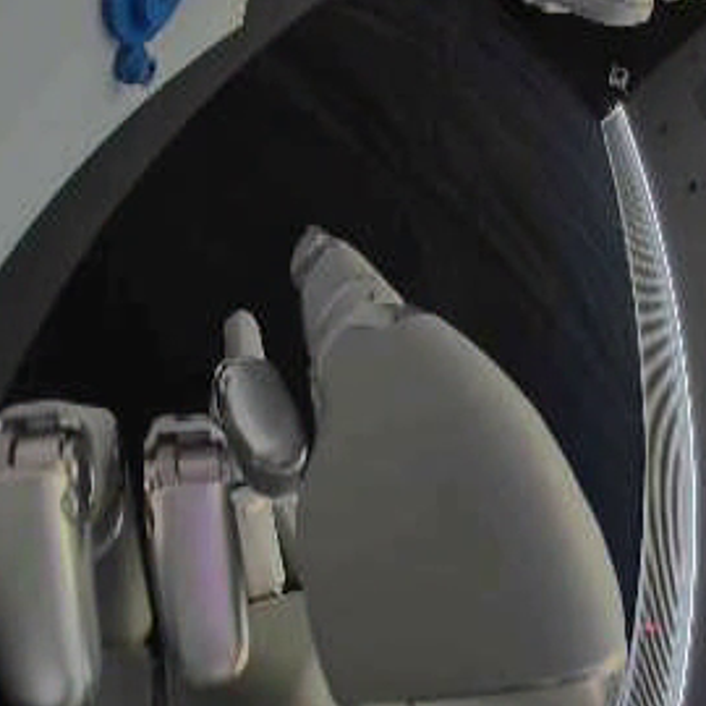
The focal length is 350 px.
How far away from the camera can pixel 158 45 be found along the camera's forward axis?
184mm

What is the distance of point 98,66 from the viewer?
0.142 meters

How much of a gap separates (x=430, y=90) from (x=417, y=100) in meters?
0.109

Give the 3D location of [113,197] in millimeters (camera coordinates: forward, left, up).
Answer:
(245, 198, 108)

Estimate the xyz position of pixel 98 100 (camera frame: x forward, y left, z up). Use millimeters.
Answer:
(158, 150, 124)

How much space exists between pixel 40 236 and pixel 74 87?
0.283 ft

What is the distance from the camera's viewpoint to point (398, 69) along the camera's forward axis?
97.5 cm

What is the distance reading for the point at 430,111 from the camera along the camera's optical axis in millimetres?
972

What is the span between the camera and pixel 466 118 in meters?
1.060

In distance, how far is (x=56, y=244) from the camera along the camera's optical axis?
19.3 centimetres

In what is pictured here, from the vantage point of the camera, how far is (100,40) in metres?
0.132

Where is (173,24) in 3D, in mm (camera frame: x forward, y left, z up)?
(186, 120, 183)

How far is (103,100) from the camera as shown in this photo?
0.534 ft

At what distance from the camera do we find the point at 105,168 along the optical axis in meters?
0.219
